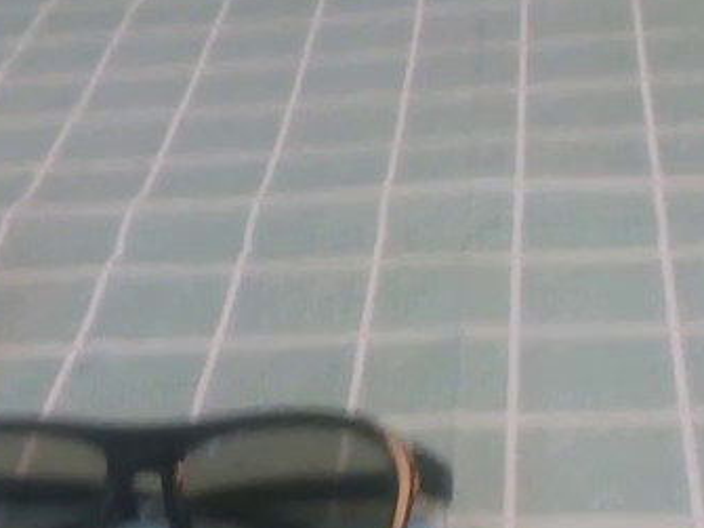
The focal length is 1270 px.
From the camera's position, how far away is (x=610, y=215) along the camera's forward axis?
0.463m

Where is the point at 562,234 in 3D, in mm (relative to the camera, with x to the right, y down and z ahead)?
(75, -10, 457)

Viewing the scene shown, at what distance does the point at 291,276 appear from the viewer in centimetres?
45.9

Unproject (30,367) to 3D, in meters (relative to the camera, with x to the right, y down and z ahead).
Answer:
(-0.109, 0.035, 0.434)

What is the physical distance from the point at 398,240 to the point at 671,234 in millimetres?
97

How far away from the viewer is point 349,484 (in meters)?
0.342

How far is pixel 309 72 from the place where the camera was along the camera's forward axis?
0.597 m

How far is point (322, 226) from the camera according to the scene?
0.484 metres

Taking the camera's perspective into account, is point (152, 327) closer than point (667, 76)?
Yes

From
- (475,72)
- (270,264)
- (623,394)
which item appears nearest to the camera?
(623,394)

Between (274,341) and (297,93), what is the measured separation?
0.184 m

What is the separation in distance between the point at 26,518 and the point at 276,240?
0.156 metres

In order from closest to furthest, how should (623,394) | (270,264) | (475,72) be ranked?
(623,394) → (270,264) → (475,72)

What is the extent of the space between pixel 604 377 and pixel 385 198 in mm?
137

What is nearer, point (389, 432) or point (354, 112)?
point (389, 432)

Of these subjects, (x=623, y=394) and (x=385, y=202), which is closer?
(x=623, y=394)

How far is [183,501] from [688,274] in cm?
19.0

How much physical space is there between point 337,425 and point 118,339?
11.5cm

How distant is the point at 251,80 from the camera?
598 millimetres

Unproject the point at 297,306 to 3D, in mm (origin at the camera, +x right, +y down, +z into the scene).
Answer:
(-19, 15, 443)

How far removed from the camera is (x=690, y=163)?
1.593 ft

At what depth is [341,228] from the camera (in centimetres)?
48.1

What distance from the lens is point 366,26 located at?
63.1 centimetres
